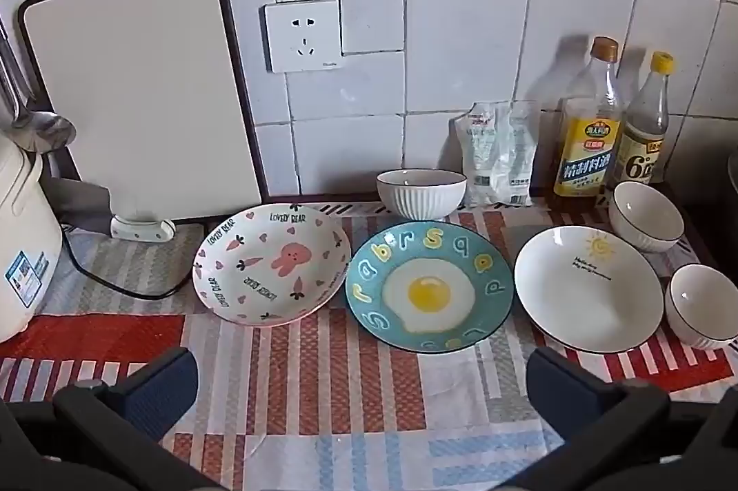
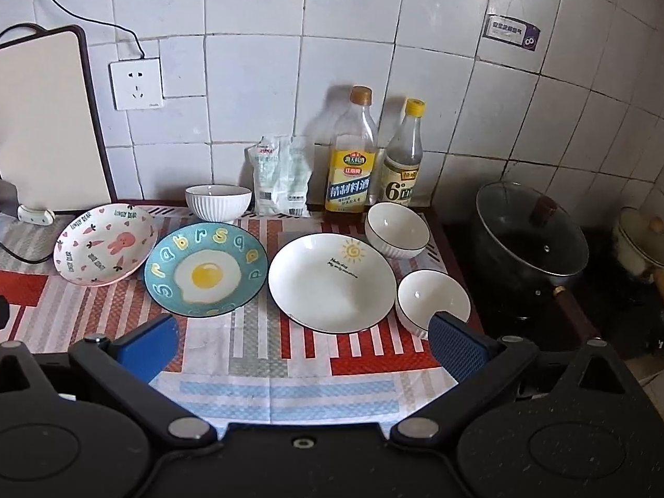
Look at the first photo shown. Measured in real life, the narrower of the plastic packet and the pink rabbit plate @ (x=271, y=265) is the plastic packet.
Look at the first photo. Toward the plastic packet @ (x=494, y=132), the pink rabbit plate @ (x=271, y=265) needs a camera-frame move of 29.7 cm right, 18.0 cm up and 1.5 cm forward.
